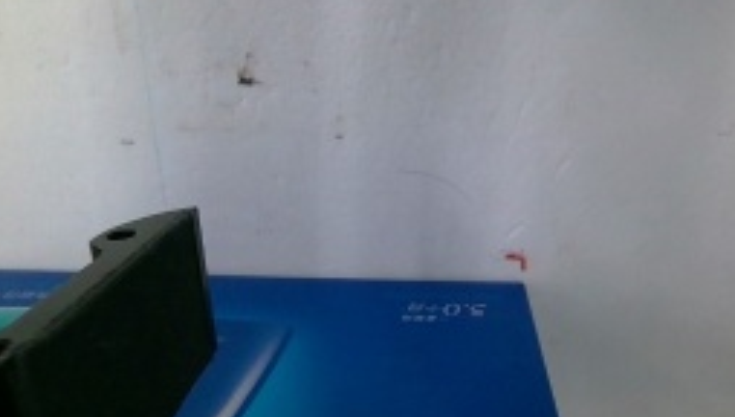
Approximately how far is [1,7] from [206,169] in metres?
0.097

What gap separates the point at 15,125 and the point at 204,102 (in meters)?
0.079

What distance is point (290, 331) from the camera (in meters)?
0.238

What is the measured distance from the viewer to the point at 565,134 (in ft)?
0.827

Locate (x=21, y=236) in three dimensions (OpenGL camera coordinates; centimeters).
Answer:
(-14.8, -1.2, -29.4)

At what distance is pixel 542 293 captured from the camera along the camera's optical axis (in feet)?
0.899

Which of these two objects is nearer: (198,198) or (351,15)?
(351,15)

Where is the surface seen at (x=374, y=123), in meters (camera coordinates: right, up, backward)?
(0.004, 0.035, -0.260)

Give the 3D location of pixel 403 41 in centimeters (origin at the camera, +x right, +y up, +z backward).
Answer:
(1.5, 6.6, -24.9)

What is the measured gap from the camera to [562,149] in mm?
254

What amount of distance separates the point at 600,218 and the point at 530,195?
3.2 cm

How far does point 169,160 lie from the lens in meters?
0.276

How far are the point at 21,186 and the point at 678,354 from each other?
300mm

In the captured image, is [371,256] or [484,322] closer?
[484,322]

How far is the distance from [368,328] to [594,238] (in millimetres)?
106

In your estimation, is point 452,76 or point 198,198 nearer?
point 452,76

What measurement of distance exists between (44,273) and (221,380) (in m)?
0.130

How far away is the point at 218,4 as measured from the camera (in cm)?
25.4

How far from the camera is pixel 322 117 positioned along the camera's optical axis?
26.2 centimetres

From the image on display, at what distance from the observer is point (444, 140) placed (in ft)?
0.850

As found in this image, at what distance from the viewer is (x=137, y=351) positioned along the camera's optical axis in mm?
83
